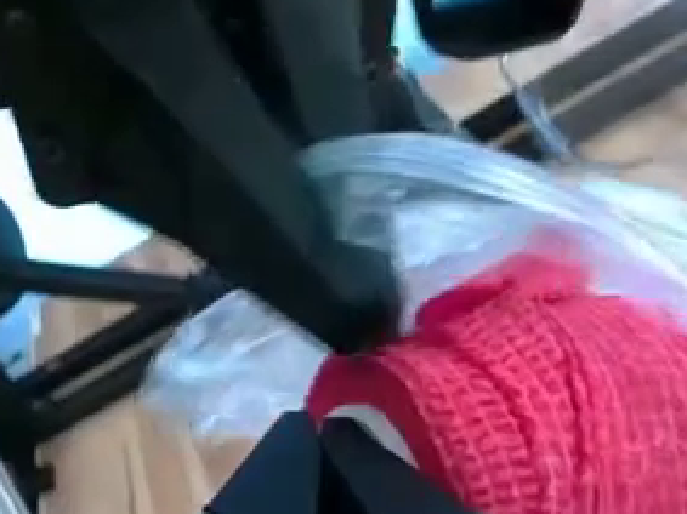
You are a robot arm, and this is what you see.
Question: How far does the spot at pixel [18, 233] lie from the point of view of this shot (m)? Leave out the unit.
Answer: 1.304

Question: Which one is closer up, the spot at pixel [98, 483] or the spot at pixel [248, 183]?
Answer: spot at pixel [248, 183]

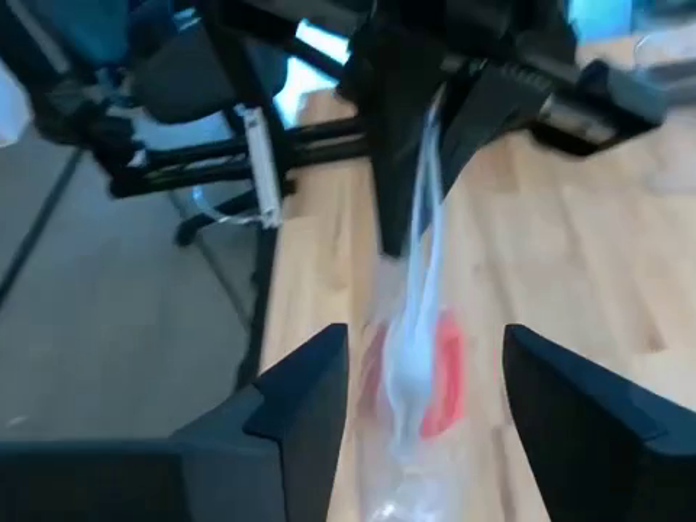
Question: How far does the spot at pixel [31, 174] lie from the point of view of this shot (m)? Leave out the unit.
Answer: 2.377

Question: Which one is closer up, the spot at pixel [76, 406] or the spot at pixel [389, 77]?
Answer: spot at pixel [389, 77]

